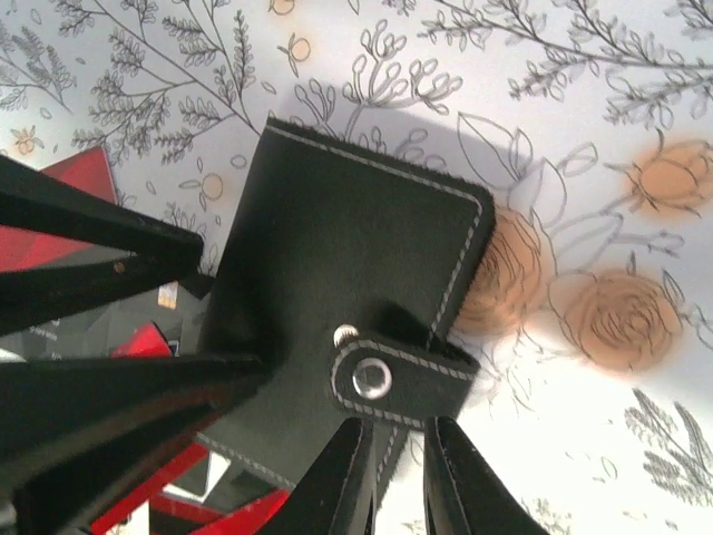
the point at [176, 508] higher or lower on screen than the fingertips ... lower
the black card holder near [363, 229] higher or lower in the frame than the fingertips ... higher
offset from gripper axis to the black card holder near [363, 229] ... 1.2 centimetres to the left, then 2.6 centimetres up
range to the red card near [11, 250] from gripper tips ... 19.8 centimetres
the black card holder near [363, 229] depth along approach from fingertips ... 5.0 centimetres
